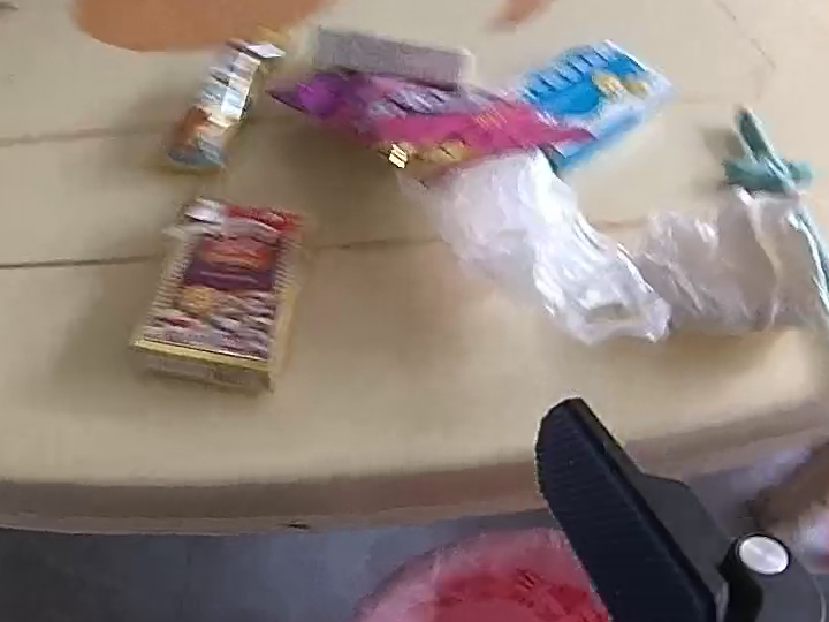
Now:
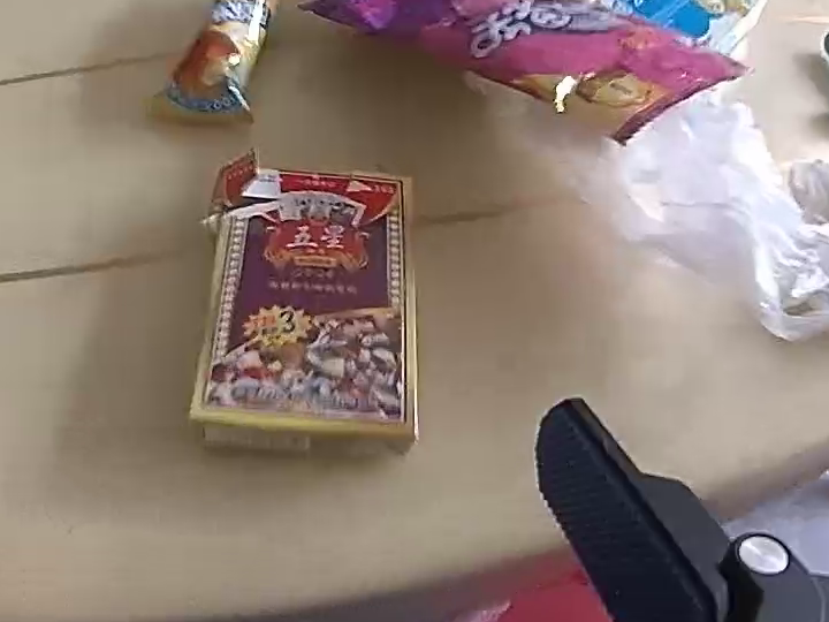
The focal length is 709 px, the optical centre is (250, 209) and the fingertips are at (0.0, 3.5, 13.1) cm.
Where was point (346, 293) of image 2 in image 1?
[249, 282]
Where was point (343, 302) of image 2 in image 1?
[245, 287]
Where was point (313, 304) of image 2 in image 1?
[226, 287]
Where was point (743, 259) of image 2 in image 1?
[529, 273]
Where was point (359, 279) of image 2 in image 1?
[261, 275]
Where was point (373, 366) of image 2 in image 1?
[256, 327]
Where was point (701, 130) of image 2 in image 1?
[506, 180]
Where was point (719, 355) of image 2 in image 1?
[541, 353]
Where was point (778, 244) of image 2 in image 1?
[570, 265]
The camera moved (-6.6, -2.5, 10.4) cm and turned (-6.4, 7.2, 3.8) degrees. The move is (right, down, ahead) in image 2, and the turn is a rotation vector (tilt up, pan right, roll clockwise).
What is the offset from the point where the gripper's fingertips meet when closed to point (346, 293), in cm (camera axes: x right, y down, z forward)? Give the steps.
Same point in image 1: (249, 282)
Lens distortion: small
With the camera's turn undone = (249, 282) rotated by (6.4, -7.2, -3.8) degrees = (162, 206)
Parallax in x = 162 - 346 = -184 px
Pixels from centre = 162 - 250 = -88 px
Depth = (focal length * move right - pixels from centre * move ahead) / parallax = (709 * (-6.6) - (-88) * 10.4) / (-184) = (-4679.4 - (-915.2)) / (-184) = -3764.2 / (-184) = 20.5 cm
Right of the camera = (x - centre x) * depth / focal length = (346 - 250) * 20.5 / 709 = 2.8 cm
Down from the camera = (y - centre y) * depth / focal length = (293 - 209) * 20.5 / 709 = 2.4 cm
From the fingertips = (right, down, depth) - fingertips = (2.8, 2.4, 20.5) - (0.0, 3.5, 13.1) = (2.8, -1.1, 7.4) cm
If I closed now, would that point be between the fingertips? no
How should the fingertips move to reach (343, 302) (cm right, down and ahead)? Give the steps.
Same point in image 1: (245, 287)
Lens distortion: small
With the camera's turn undone = (245, 287) rotated by (6.4, -7.2, -3.8) degrees = (158, 211)
Parallax in x = 158 - 343 = -185 px
Pixels from centre = 158 - 250 = -92 px
Depth = (focal length * move right - pixels from centre * move ahead) / parallax = (709 * (-6.6) - (-92) * 10.4) / (-185) = (-4679.4 - (-956.8)) / (-185) = -3722.6 / (-185) = 20.1 cm
Right of the camera = (x - centre x) * depth / focal length = (343 - 250) * 20.1 / 709 = 2.6 cm
Down from the camera = (y - centre y) * depth / focal length = (302 - 209) * 20.1 / 709 = 2.6 cm
From the fingertips = (right, down, depth) - fingertips = (2.6, 2.6, 20.1) - (0.0, 3.5, 13.1) = (2.6, -0.9, 7.0) cm
If I closed now, would that point be between the fingertips? no
